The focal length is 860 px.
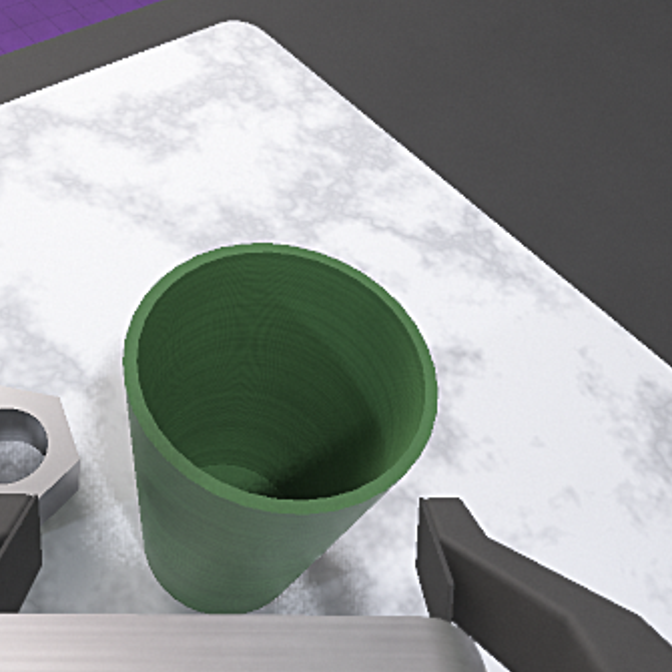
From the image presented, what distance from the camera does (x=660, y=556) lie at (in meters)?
0.304

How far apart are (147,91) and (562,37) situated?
0.250m

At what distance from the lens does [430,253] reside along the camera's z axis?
363mm

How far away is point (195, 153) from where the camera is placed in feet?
1.194

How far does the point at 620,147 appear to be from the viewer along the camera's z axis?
1.454ft

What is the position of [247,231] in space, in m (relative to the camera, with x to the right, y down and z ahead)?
(-0.036, -0.042, 0.345)

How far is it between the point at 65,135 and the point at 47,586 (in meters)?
0.191

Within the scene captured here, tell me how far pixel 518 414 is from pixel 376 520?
0.245 feet

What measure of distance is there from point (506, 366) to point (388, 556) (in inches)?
3.80

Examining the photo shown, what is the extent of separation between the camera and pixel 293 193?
1.194 feet

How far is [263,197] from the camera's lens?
0.358m

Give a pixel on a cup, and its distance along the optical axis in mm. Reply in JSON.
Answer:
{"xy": [267, 416], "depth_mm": 259}

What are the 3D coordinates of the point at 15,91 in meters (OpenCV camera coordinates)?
(-0.139, -0.106, 0.362)

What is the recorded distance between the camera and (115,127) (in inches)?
14.23

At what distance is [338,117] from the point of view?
1.314 ft
